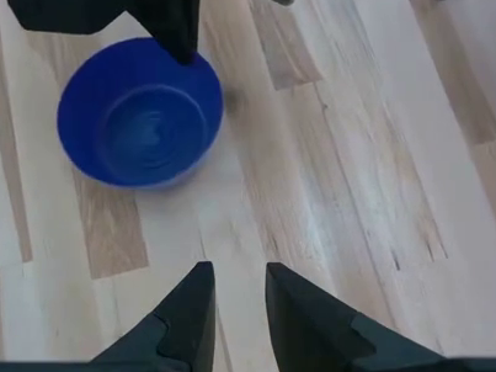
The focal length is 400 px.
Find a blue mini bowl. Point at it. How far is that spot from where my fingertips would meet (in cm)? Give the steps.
Where the fingertips would meet: pixel (240, 275), depth: about 10.9 cm
Blue mini bowl: pixel (140, 111), depth: about 31.9 cm
Ahead = object depth - fingertip depth = 31.9 - 10.9 = 21.0 cm
Right of the fingertips: about -5.9 cm
Down from the fingertips: about -9.5 cm
Distance = sqrt(ahead^2 + right^2 + down^2) = sqrt(21.0^2 + (-5.9)^2 + (-9.5)^2) = 23.8 cm
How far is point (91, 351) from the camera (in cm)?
29.6
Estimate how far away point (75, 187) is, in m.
0.32
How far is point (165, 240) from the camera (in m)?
0.31
